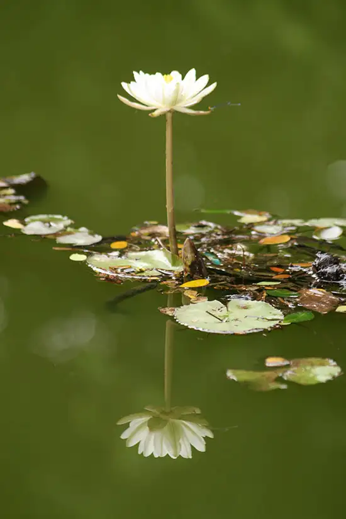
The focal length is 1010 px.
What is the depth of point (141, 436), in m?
0.91
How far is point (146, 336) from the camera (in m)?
1.09
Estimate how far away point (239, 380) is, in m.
0.99
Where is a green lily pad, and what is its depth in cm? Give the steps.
Location: (229, 317)
Edge pixels: (175, 315), (282, 317)
Apparent size = √((282 − 175)² + (317 − 315)²) = 107 px
Real size ≈ 11.8 cm
Depth = focal length × real size / apparent size = 1010 × 11.8 / 107 = 111.4 cm
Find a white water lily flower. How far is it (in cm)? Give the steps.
Location: (167, 92)
Edge pixels: (117, 95), (214, 87)
Apparent size = √((214 − 117)² + (95 − 87)²) = 97 px
Real size ≈ 11.4 cm
Depth = focal length × real size / apparent size = 1010 × 11.4 / 97 = 118.7 cm
